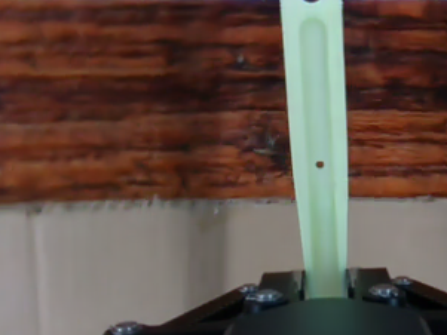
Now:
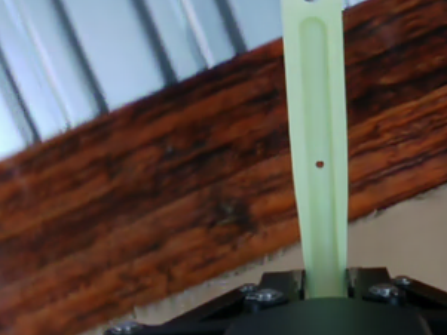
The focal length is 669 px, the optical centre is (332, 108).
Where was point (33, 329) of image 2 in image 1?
[17, 180]
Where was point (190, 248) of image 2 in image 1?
[216, 162]
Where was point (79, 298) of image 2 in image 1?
[82, 167]
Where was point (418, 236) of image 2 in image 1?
[439, 240]
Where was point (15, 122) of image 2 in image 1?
out of view
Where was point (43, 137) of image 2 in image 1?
out of view
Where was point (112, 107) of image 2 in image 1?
out of view
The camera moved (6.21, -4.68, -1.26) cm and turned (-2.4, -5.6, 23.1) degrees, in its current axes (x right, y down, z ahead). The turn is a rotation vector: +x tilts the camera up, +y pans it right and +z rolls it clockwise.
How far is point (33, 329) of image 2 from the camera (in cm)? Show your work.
In image 1: (17, 180)
Lens distortion: small
Without the rotation = (17, 180) rotated by (2.4, 5.6, -23.1) degrees = (139, 250)
Parallax in x = 139 - 33 = 106 px
Pixels from centre = 139 - 332 = -193 px
Depth = (focal length · move right - pixels from centre · move ahead) / parallax = (669 · 6.21 - (-193) · (-1.26)) / 106 = (4154.49 - 243.18) / 106 = 3911.31 / 106 = 36.9 cm
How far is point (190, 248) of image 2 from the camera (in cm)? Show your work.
In image 1: (216, 162)
Lens distortion: small
Without the rotation = (216, 162) rotated by (2.4, 5.6, -23.1) degrees = (305, 162)
Parallax in x = 305 - 190 = 115 px
Pixels from centre = 305 - 332 = -27 px
Depth = (focal length · move right - pixels from centre · move ahead) / parallax = (669 · 6.21 - (-27) · (-1.26)) / 115 = (4154.49 - 34.02) / 115 = 4120.47 / 115 = 35.8 cm
